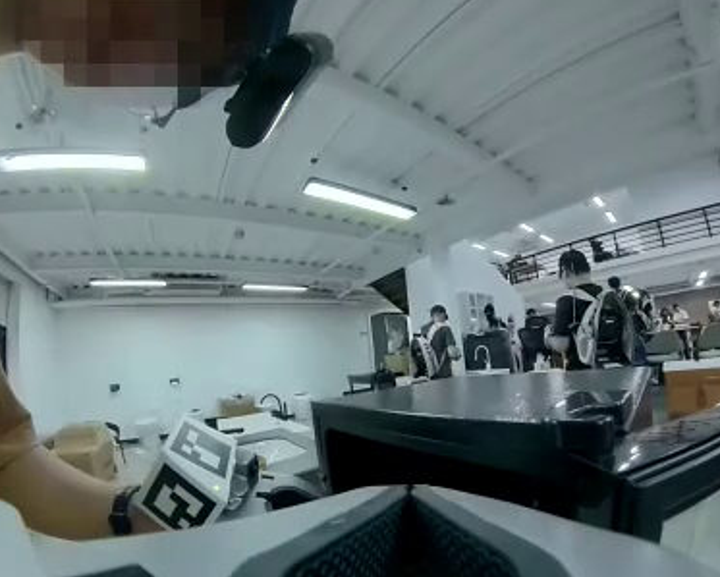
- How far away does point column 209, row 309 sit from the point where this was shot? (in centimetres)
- 524 centimeters
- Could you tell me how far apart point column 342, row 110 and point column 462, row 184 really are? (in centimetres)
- 156 centimeters
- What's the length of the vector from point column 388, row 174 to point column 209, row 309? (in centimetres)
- 407 centimeters
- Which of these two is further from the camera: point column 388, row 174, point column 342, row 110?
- point column 388, row 174
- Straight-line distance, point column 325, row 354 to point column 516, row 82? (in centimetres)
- 493 centimeters
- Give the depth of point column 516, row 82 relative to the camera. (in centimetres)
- 176 centimeters
